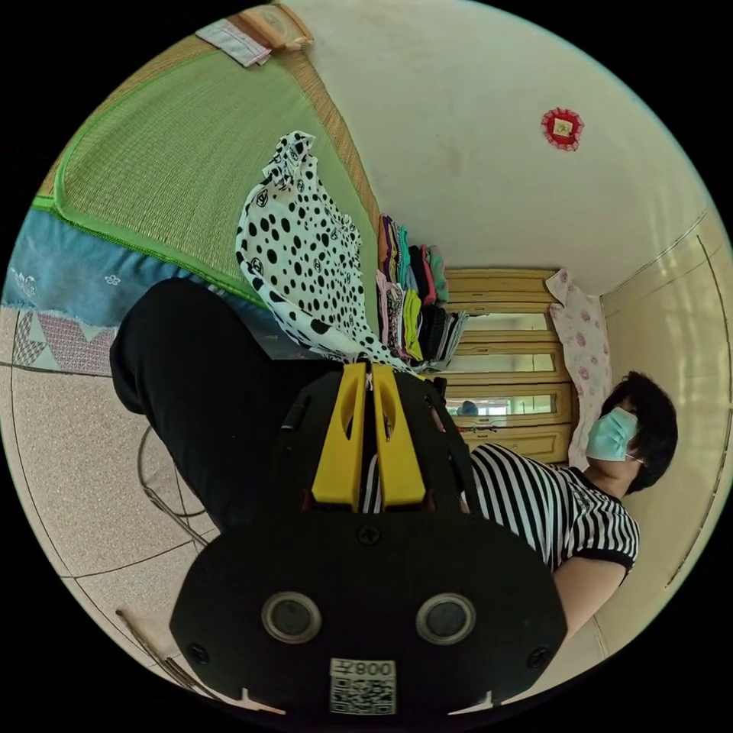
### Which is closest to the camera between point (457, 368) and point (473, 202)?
Point (473, 202)

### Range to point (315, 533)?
1.8in

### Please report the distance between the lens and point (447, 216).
46.8in

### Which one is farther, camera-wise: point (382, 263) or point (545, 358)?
Point (545, 358)

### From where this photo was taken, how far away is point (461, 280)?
71.3in

